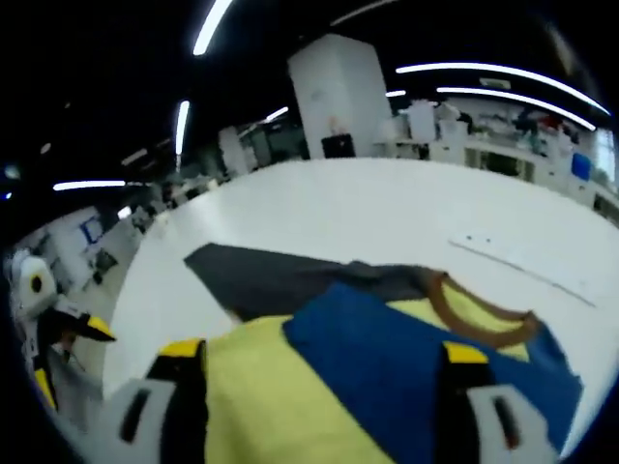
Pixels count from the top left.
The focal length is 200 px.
(1) Give me the direct distance from the garment at (387, 367) to the spot at (178, 250).
Solution: about 535 millimeters
(2) What's the distance from my viewpoint to the spot at (417, 240)?
Solution: about 279 millimeters
(3) Give me the depth of the spot at (178, 250).
Solution: about 445 millimeters
(4) Depth estimate for the garment at (387, 367), please.
Solution: about 132 millimeters
(5) Estimate how far from the lens the spot at (337, 88) is.
Solution: about 1995 millimeters
(6) Give me the range from the camera to the spot at (487, 274).
Solution: about 186 millimeters
(7) Which lies at the greater depth: the spot at (209, 158) or the spot at (456, 142)?
Solution: the spot at (209, 158)
